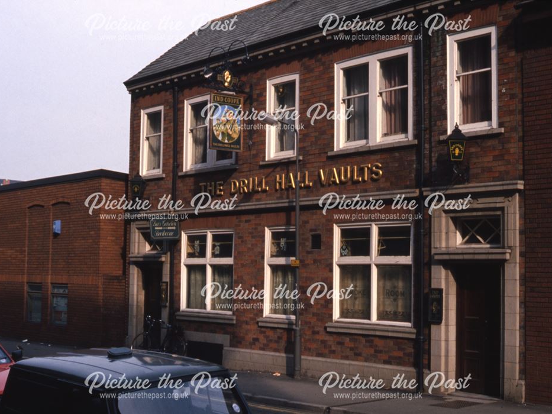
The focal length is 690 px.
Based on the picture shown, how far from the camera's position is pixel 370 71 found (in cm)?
1568

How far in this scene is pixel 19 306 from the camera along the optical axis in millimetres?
26053

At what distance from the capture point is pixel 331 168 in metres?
16.2

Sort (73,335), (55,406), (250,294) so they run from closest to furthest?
(55,406)
(250,294)
(73,335)

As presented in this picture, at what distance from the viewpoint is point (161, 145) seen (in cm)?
2142

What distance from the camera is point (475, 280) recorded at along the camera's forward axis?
1380 centimetres

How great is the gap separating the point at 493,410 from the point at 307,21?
410 inches

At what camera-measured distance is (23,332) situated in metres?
25.7

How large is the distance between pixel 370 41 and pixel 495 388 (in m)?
7.97

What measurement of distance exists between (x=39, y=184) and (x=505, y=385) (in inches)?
725

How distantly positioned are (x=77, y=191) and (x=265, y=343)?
9.89 meters

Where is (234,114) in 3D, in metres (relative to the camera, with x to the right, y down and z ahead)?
(-1.07, -2.40, 17.89)

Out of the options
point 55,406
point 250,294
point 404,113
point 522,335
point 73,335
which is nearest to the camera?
point 55,406

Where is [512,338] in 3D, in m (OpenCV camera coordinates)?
(4.33, 2.41, 12.66)

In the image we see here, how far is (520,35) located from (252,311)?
9.31m

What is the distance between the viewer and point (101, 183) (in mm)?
22678

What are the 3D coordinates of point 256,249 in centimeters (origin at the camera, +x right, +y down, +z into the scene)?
(-51, 110, 1794)

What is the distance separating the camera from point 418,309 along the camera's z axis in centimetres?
1421

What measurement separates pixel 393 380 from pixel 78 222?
13314 millimetres

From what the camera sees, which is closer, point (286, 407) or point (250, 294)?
point (286, 407)

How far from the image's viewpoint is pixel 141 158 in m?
22.1

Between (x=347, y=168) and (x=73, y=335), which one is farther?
(x=73, y=335)
